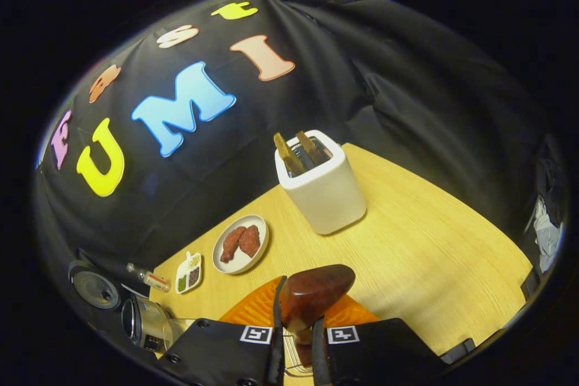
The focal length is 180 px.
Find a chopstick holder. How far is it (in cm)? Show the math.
Pixel: (325, 192)
Edge pixels: (289, 197), (350, 165)
Apparent size = √((350 - 289)² + (197 - 165)²) = 69 px
Real size ≈ 11.8 cm
Depth = focal length · real size / apparent size = 180 · 11.8 / 69 = 30.8 cm
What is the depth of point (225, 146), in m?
0.630
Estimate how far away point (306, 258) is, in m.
0.361
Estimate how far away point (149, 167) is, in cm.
52.1
